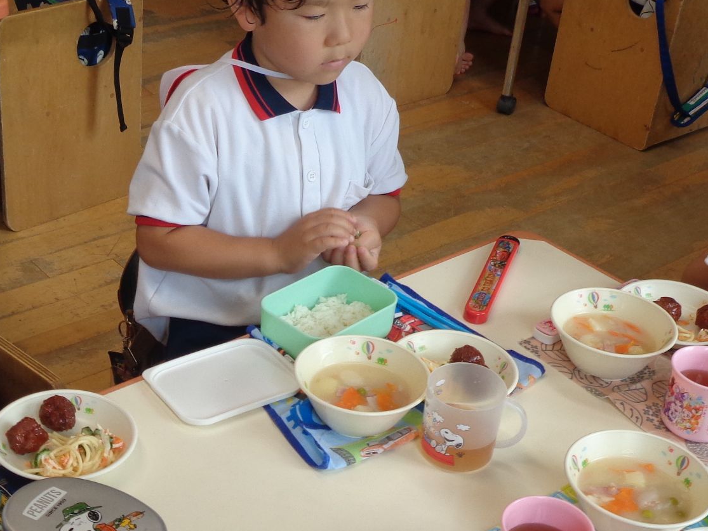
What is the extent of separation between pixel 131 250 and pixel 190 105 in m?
1.43

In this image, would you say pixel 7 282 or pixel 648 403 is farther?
pixel 7 282

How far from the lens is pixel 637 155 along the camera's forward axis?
4.06 meters

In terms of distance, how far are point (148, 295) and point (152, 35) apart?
2704mm

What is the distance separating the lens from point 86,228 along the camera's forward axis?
10.5ft

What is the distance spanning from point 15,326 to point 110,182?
0.71 metres

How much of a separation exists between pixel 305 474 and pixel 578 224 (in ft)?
7.96

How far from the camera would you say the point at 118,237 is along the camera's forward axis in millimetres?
3180

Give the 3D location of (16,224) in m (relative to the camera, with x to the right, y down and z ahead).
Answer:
(-0.98, -0.12, 3.17)

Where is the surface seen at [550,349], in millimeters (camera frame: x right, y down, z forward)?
(281, 123, 1592)

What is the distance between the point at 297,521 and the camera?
121 centimetres

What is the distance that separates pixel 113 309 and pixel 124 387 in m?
1.50

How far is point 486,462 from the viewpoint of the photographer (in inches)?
52.4

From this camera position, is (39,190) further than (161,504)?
Yes

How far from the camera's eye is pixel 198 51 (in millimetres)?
4241

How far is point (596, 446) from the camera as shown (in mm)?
1337

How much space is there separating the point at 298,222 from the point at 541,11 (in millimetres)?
3473

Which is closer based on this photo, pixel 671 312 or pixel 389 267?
pixel 671 312

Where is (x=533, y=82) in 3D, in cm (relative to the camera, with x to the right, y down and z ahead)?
(72, -73, 456)

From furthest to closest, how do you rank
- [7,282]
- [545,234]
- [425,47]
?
[425,47], [545,234], [7,282]

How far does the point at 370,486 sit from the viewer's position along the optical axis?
4.20ft

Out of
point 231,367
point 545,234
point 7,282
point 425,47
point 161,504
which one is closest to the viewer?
point 161,504

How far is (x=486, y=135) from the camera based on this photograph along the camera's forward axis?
4.07 meters
